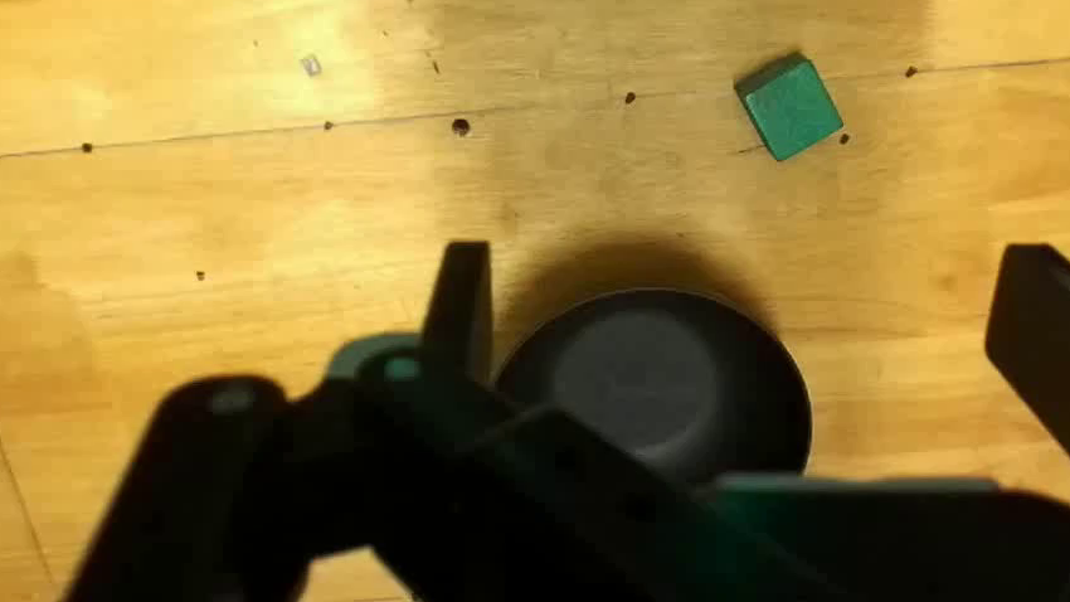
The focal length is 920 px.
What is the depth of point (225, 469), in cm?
9.4
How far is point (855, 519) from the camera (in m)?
0.091
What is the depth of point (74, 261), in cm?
51.6
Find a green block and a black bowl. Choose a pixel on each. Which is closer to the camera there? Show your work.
Green block: at (792, 107), depth ≈ 47.7 cm
Black bowl: at (646, 380), depth ≈ 54.1 cm
Depths: 47.7 < 54.1
Closer to the camera: green block
